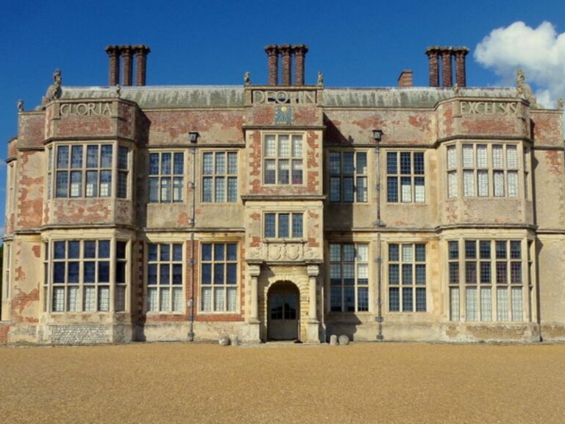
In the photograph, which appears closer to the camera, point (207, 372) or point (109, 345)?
point (207, 372)

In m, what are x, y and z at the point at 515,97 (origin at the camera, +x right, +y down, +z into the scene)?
(8.94, -4.39, 28.11)

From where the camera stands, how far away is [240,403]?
12654 mm

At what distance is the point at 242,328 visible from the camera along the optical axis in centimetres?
2729

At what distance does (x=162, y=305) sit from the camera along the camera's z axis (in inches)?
1115

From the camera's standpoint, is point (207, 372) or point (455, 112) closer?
point (207, 372)

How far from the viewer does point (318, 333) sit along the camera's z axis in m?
26.3

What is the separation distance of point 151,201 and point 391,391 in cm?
1695

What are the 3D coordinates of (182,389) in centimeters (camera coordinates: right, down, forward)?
(-193, 342, 1413)

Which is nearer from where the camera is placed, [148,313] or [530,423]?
[530,423]

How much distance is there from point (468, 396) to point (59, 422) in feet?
23.2

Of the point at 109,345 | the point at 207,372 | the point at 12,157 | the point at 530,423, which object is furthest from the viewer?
the point at 12,157

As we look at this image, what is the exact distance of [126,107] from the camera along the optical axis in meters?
28.1

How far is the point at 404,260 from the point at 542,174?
6.51m

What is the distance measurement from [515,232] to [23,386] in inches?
743

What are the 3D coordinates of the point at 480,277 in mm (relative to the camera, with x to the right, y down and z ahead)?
(7273, 2425, 26981)

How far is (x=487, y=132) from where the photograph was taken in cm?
2776

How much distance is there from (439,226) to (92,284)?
13176 mm

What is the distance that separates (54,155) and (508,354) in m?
17.6

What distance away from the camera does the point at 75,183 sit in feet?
90.9

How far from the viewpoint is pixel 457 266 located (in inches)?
1074

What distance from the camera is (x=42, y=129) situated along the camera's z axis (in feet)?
96.4

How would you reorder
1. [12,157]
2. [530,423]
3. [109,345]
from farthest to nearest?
1. [12,157]
2. [109,345]
3. [530,423]
